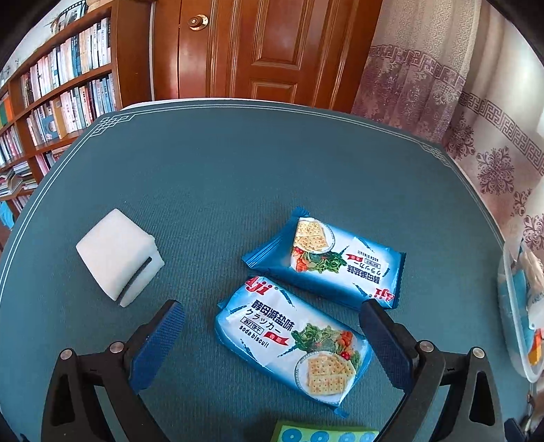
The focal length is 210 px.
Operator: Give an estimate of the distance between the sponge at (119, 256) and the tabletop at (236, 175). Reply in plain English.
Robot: From the sponge at (119, 256) to the tabletop at (236, 175) it is 130 millimetres.
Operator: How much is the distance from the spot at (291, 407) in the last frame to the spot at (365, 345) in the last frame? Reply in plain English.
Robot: The direct distance between the spot at (291, 407) in the last frame and the spot at (365, 345) in the last frame works out to 55 millimetres.
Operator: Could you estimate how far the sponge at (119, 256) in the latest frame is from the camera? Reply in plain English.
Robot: The z-distance from the camera to the sponge at (119, 256) in the latest frame is 103 millimetres.
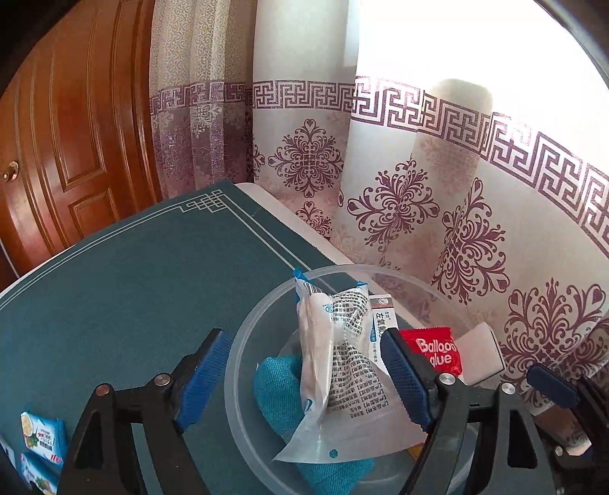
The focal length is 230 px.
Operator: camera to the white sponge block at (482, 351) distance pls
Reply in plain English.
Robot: The distance from the camera to the white sponge block at (482, 351) is 141 millimetres.
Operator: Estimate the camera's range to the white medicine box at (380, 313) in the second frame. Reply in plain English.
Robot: From where the picture was taken, the white medicine box at (380, 313) in the second frame is about 192 millimetres away.
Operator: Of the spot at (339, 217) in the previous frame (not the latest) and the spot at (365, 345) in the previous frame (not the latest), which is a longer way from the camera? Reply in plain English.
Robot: Out of the spot at (339, 217) in the previous frame (not the latest) and the spot at (365, 345) in the previous frame (not the latest), the one further from the camera is the spot at (339, 217) in the previous frame (not the latest).
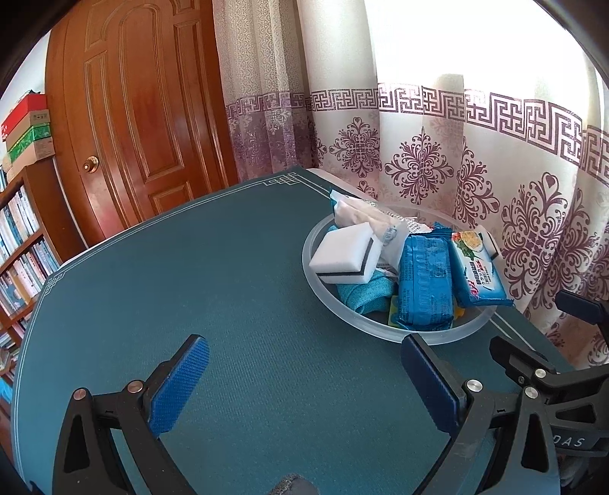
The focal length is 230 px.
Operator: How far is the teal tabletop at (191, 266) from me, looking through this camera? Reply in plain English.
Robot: The range from the camera to the teal tabletop at (191, 266) is 305 millimetres.
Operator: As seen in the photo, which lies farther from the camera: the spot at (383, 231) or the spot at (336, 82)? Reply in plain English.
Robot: Of the spot at (383, 231) and the spot at (336, 82), the more distant from the viewpoint is the spot at (336, 82).
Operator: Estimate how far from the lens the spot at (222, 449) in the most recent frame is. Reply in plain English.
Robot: The depth of the spot at (222, 449) in the most recent frame is 132 millimetres.
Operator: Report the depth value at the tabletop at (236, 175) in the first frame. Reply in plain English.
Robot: The tabletop at (236, 175) in the first frame has a depth from the camera of 201 millimetres.
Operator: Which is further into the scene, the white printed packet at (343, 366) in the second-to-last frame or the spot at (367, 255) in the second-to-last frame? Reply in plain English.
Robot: Of the white printed packet at (343, 366) in the second-to-last frame and the spot at (367, 255) in the second-to-last frame, the camera is farther from the spot at (367, 255) in the second-to-last frame.
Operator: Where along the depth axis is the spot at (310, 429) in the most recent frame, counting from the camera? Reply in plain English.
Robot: The spot at (310, 429) in the most recent frame has a depth from the camera of 144 millimetres.
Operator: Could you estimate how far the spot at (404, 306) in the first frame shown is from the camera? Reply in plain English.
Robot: The camera depth at the spot at (404, 306) in the first frame shown is 134 millimetres.
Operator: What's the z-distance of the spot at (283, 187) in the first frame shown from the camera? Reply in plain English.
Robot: The camera depth at the spot at (283, 187) in the first frame shown is 198 millimetres.
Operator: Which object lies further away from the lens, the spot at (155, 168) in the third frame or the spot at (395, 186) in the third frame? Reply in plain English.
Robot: Ranking the spot at (155, 168) in the third frame and the spot at (395, 186) in the third frame by depth, the farther comes out as the spot at (155, 168) in the third frame.
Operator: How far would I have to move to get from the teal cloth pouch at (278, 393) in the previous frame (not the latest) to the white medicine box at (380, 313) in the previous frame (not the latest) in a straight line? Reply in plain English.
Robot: The distance from the teal cloth pouch at (278, 393) in the previous frame (not the latest) to the white medicine box at (380, 313) in the previous frame (not the latest) is 109 millimetres.
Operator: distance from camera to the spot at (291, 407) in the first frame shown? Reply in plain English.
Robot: The distance between the lens and the spot at (291, 407) in the first frame shown is 86 millimetres.
